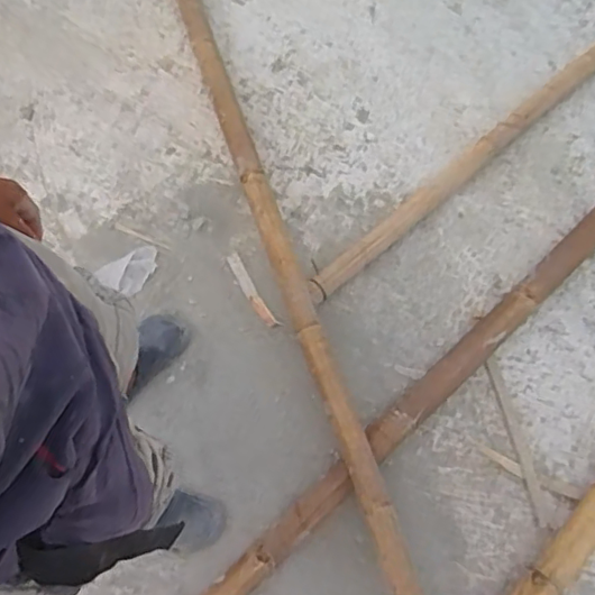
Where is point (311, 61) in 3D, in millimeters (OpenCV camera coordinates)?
(35, -596, 1674)

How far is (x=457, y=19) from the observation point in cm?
174.2

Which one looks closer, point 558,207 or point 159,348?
point 159,348

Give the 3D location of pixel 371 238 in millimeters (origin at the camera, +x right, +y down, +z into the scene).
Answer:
(172, -136, 1530)

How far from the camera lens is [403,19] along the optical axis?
1.741m

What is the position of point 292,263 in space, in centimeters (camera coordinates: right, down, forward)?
(-1.1, -7.1, 137.2)

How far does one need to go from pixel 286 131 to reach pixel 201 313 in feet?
1.686

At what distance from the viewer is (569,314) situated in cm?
147.0

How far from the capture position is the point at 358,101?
5.406ft

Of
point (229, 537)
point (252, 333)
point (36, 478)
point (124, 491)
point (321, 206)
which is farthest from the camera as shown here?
point (321, 206)

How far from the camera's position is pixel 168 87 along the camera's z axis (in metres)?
1.636

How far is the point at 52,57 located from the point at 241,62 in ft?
1.577

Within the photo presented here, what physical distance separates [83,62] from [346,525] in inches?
50.79

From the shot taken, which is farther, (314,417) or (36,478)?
(314,417)

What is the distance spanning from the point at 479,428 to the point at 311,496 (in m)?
0.395

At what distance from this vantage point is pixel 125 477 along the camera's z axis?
0.497m

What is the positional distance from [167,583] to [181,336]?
493mm

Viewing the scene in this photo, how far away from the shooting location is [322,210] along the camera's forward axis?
5.042 feet

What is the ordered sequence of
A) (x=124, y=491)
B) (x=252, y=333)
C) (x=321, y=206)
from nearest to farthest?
(x=124, y=491) → (x=252, y=333) → (x=321, y=206)

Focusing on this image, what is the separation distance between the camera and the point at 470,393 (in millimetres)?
1394

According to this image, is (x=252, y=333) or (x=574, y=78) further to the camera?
(x=574, y=78)

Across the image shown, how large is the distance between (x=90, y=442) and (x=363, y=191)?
120.2 centimetres

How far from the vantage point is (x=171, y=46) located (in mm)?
1655
